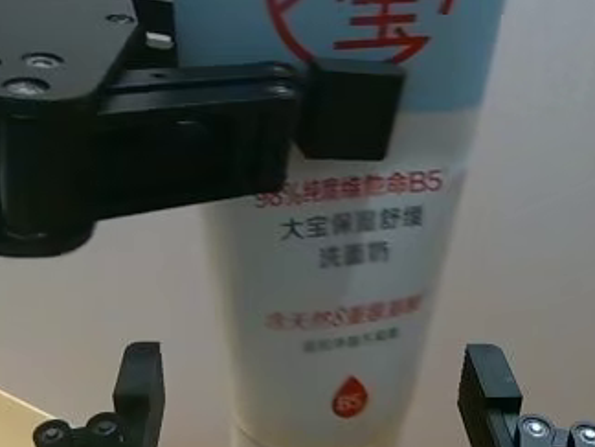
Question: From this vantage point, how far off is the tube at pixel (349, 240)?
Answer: roughly 0.149 m

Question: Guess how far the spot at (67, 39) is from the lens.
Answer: roughly 0.133 m

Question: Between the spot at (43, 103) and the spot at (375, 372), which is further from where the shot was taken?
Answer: the spot at (375, 372)

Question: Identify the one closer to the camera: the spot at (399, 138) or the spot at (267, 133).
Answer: the spot at (267, 133)

